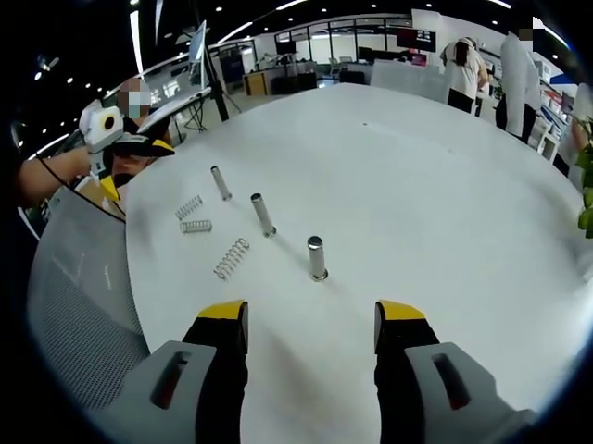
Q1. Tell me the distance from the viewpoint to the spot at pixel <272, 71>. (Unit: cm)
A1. About 384.8 cm.

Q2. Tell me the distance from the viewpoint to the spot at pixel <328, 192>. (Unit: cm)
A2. About 27.1 cm.

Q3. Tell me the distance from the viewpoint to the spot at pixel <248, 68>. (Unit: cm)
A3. About 407.4 cm.

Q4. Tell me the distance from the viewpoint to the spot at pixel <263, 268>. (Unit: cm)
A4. About 20.1 cm.

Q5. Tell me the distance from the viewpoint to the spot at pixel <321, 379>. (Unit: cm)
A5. About 11.9 cm.

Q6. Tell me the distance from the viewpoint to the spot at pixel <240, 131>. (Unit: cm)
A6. About 50.9 cm.

